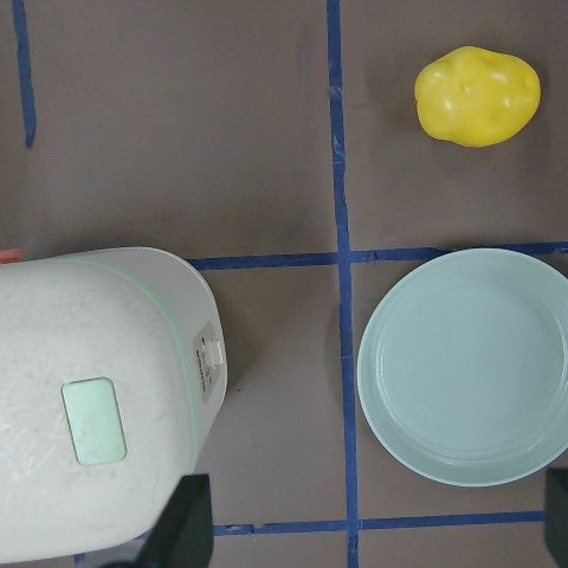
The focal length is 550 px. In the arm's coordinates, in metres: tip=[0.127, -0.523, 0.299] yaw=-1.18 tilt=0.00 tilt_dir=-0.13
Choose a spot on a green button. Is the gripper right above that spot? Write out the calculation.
Green button: at (90, 401)
Spot straight below the gripper: (348, 320)
Offset right in the picture: about -0.136 m
Offset up in the picture: about -0.010 m
Picture right, in the arm's axes = (cos(yaw), sin(yaw)) = (cos(-1.18), sin(-1.18)) = (0.381, -0.925)
Picture up, in the arm's axes = (-sin(yaw), cos(yaw)) = (0.925, 0.381)
Move = offset right * picture right + offset up * picture up = -0.136 * (0.381, -0.925) + (-0.010) * (0.925, 0.381) = (-0.061, 0.122) m
Target = tip + move = (0.127, -0.523) + (-0.061, 0.122) = (0.066, -0.401) m
Distance to move = sqrt((-0.061)^2 + 0.122^2) = 0.136 m
Lined up (within 0.02 m)? 0.136 >= 0.02, so no
